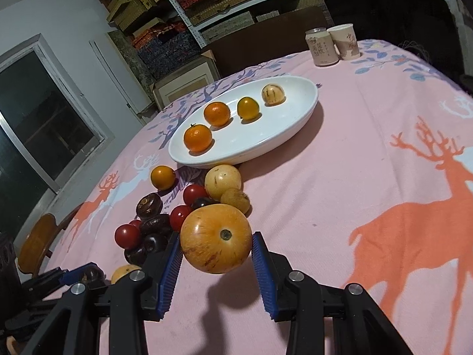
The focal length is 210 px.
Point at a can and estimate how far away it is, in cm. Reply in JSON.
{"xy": [321, 47], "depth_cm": 34.5}
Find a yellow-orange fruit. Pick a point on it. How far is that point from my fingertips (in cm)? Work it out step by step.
Where the fingertips would meet: pixel (219, 242), depth ≈ 12.9 cm
Yellow-orange fruit: pixel (215, 242), depth ≈ 11.4 cm
Forward = object depth - fingertip depth = 11.4 - 12.9 = -1.5 cm
Right of the fingertips ≈ -0.2 cm
Down from the fingertips ≈ -0.4 cm
Total distance = √(forward² + right² + down²) = √((-1.5)² + (-0.2)² + (-0.4)²) = 1.6 cm
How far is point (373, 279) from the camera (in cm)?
9.7
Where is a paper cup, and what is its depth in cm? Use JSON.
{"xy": [347, 41], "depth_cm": 31.3}
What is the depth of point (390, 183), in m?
0.133
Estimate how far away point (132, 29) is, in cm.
132.5
